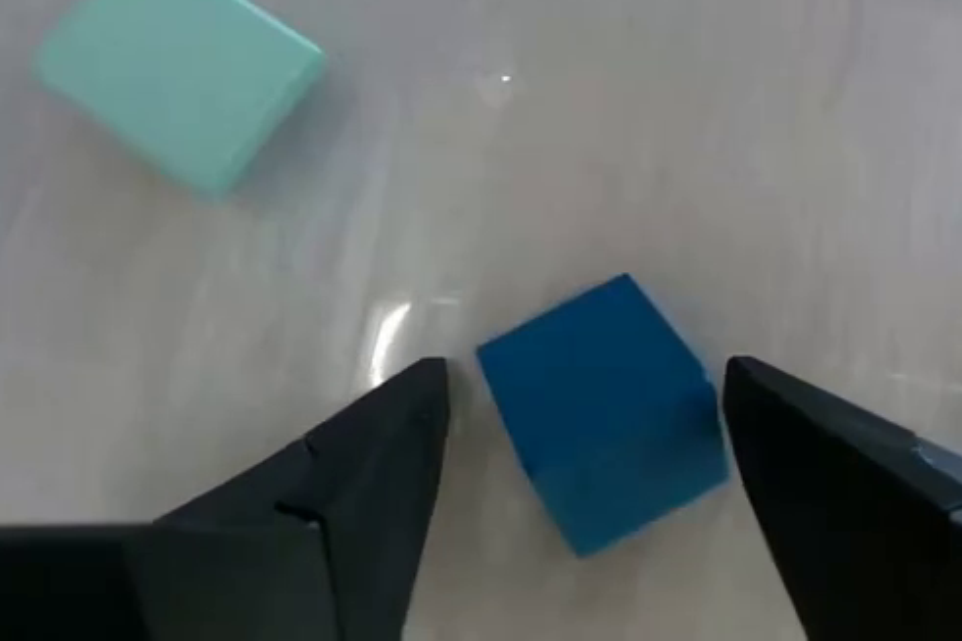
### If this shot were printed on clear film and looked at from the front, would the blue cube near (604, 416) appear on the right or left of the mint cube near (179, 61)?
right

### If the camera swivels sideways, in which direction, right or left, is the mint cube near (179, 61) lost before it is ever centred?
right

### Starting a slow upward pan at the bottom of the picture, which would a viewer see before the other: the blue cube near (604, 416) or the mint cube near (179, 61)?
the blue cube

